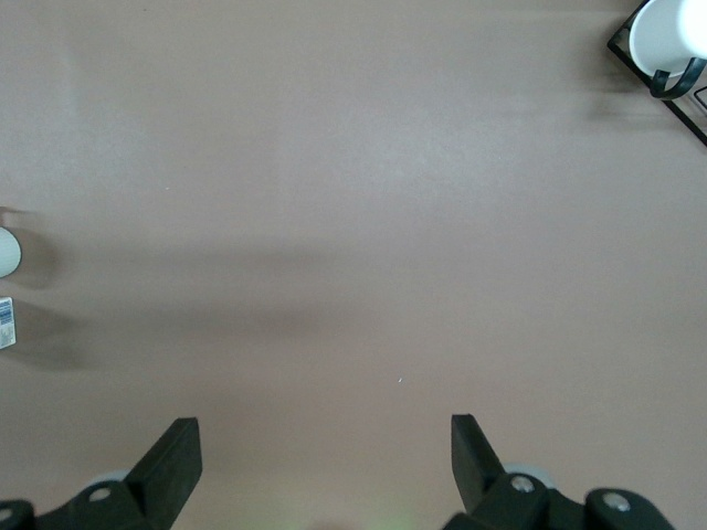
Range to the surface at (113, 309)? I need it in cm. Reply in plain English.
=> Relative to the camera, the surface at (113, 309) sits at a depth of 63.6 centimetres.
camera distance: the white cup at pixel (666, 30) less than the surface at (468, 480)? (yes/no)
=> no
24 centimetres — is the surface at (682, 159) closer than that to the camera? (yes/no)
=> no
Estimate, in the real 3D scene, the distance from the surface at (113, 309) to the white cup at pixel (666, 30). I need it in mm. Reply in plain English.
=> The vector from the surface at (113, 309) to the white cup at pixel (666, 30) has a length of 793 millimetres.
